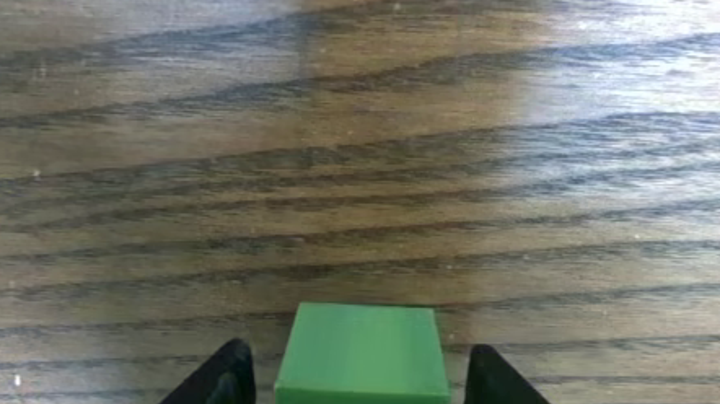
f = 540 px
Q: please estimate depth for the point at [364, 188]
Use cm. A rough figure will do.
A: The depth of the point at [364, 188] is 9 centimeters.
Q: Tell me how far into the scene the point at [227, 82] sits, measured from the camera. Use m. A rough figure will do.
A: The point at [227, 82] sits 0.09 meters from the camera.
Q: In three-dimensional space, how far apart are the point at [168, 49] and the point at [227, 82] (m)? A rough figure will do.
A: The distance from the point at [168, 49] to the point at [227, 82] is 0.01 meters.
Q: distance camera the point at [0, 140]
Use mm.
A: Along the camera's viewing axis, the point at [0, 140] is 93 millimeters out.
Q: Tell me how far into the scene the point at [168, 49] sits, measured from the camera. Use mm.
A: From the viewpoint of this photo, the point at [168, 49] is 89 millimeters away.
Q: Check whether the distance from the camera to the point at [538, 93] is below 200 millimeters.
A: yep
